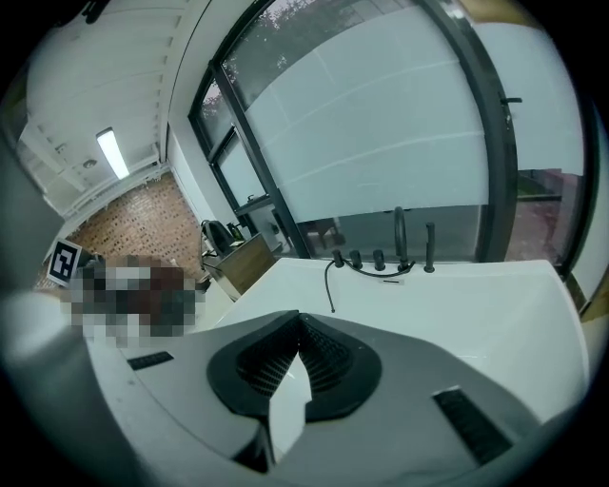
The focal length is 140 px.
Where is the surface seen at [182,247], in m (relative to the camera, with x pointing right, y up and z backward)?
(-2.370, -0.120, -2.301)

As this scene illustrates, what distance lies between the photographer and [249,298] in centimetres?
77.6

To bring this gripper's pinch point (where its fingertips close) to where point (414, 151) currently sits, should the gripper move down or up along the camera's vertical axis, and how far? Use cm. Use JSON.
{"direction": "up", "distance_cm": 55.0}

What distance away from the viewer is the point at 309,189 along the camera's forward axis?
1.130 meters

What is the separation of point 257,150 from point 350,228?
42.26 inches

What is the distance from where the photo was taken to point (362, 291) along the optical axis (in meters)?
0.626

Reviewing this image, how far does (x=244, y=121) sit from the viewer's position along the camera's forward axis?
39.69 inches

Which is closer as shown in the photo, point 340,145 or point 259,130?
point 340,145

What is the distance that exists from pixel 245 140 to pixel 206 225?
836 mm

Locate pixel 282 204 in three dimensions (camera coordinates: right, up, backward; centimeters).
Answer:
(-21.3, 35.2, -134.6)

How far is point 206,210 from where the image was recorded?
182.5 cm

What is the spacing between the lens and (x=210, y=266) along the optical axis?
3.648 feet

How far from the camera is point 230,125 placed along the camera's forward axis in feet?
3.382

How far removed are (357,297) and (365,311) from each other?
3.73 inches

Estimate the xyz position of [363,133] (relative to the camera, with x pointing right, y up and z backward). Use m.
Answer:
(0.351, 0.637, -0.695)

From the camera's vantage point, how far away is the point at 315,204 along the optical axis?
1182 millimetres

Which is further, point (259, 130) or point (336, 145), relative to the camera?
point (259, 130)

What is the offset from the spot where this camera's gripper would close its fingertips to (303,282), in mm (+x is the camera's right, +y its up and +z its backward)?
(-1, -194, -750)

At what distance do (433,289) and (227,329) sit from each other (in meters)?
0.654

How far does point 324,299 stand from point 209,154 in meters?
2.058

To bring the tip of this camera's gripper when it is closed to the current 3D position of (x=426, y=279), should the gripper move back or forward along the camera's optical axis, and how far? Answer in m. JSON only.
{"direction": "forward", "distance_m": 0.325}

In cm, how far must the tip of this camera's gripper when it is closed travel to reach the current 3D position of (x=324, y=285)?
68.9

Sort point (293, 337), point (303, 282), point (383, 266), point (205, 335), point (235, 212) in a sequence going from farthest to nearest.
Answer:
1. point (235, 212)
2. point (303, 282)
3. point (383, 266)
4. point (293, 337)
5. point (205, 335)

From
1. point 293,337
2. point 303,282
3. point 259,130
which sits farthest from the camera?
point 259,130

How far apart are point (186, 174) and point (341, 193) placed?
2094 millimetres

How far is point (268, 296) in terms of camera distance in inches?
33.10

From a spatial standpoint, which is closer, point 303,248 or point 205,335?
point 205,335
